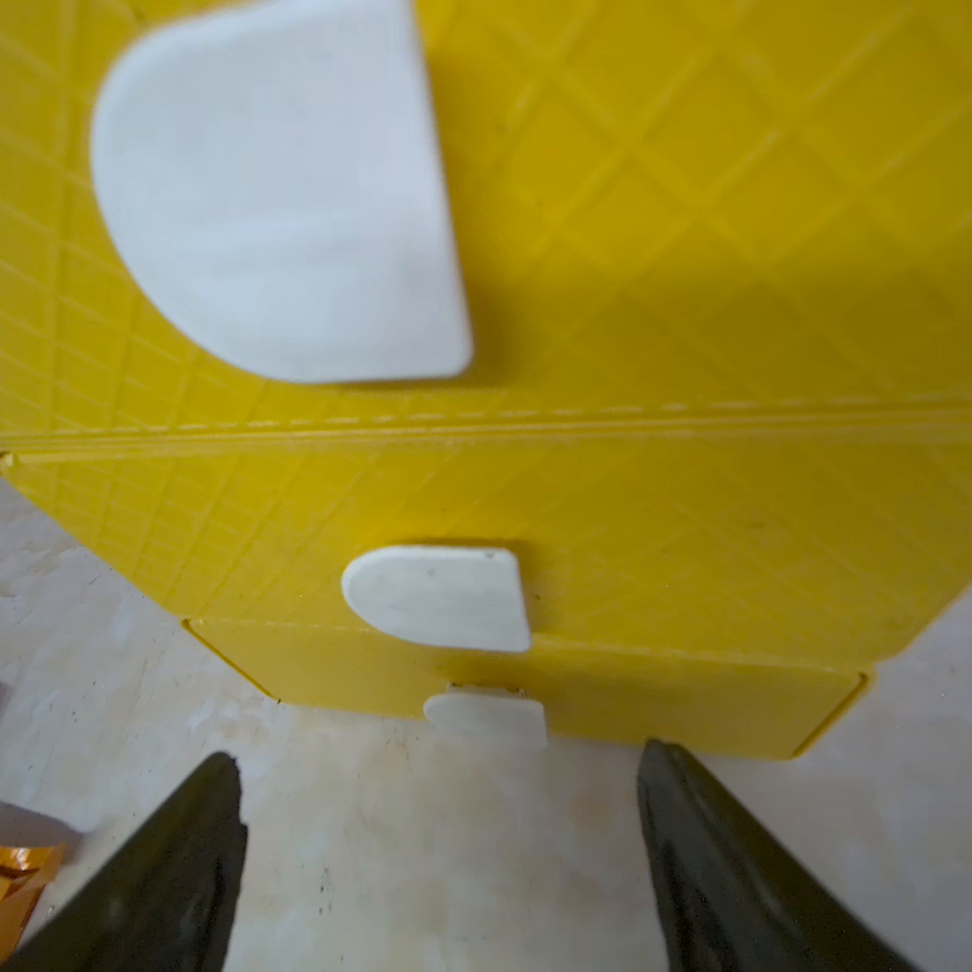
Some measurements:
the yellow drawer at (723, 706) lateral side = right
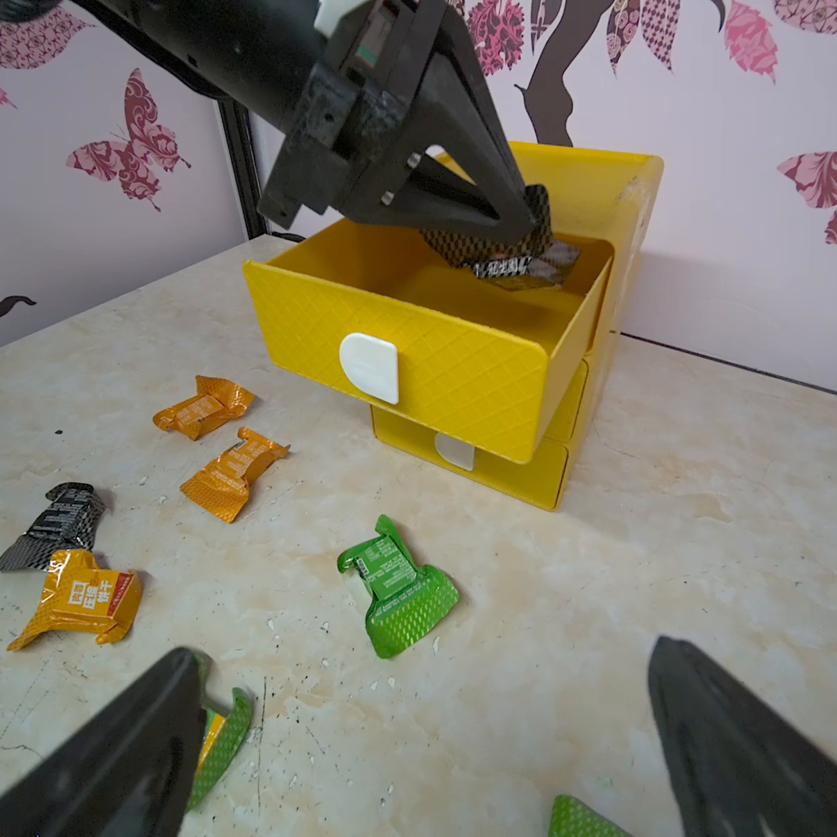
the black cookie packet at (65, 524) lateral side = left
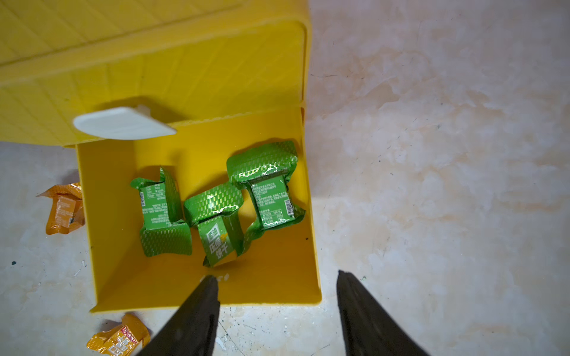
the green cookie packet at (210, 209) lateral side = left
